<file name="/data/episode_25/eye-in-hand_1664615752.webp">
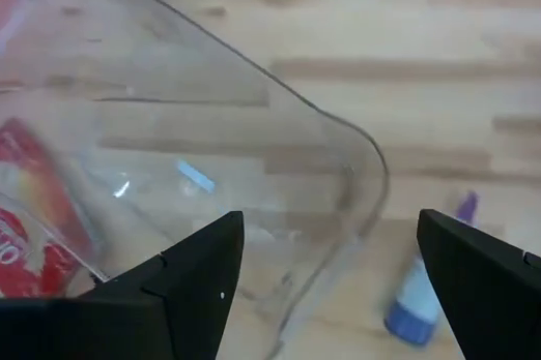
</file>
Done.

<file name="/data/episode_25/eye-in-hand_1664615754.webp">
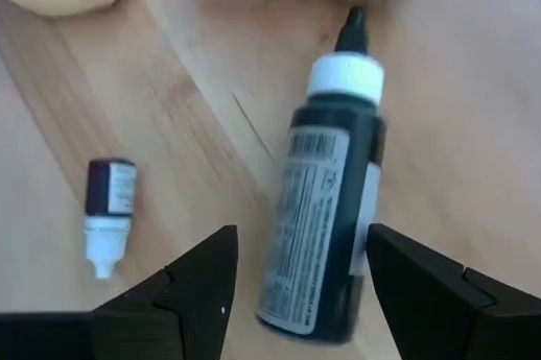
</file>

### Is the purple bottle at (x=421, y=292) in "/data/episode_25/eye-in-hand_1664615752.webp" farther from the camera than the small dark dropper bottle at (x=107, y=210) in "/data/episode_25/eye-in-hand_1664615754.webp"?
Yes

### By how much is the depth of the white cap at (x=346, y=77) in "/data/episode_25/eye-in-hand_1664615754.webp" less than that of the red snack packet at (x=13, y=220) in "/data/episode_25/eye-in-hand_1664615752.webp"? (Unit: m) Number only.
0.184

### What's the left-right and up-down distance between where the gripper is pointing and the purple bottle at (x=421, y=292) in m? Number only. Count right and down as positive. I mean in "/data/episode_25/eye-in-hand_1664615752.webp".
0.080, 0.127

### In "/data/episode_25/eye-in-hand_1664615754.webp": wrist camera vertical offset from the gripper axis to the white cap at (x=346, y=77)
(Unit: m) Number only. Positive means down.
-0.050

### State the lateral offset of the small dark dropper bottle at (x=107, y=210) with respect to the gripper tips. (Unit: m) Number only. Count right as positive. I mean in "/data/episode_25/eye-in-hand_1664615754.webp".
-0.079

